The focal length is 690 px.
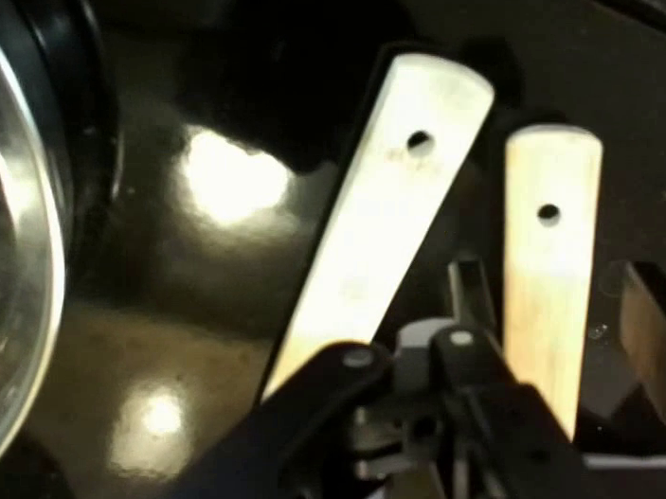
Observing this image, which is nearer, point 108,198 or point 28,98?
point 28,98

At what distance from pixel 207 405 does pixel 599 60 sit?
14.9 centimetres

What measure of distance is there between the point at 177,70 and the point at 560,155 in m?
0.097

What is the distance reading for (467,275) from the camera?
0.155 metres

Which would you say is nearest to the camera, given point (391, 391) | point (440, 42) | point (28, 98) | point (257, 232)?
point (391, 391)

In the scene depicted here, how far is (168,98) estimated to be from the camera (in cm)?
17.1

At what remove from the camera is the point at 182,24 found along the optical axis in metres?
0.164

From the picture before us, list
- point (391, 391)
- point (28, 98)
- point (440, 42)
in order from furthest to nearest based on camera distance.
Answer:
point (440, 42) > point (28, 98) > point (391, 391)

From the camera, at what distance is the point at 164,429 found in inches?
8.58

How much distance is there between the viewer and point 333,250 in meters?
0.184

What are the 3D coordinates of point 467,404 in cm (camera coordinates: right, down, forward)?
(1.9, 2.2, 9.7)

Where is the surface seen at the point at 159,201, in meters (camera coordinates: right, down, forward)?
(-0.043, -0.012, 0.184)

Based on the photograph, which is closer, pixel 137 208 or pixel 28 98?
pixel 28 98

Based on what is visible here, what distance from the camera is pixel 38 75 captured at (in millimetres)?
153

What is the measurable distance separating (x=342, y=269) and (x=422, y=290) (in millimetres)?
30

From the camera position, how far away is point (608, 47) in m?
0.173

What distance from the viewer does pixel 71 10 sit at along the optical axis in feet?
0.529

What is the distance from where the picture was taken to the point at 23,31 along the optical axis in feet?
0.494

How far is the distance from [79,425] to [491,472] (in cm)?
16.0

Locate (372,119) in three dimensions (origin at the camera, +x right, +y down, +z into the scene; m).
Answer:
(0.010, -0.032, 0.168)

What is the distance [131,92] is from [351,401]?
9.9 centimetres

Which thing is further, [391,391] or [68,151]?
[68,151]

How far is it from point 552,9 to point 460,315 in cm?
8.4
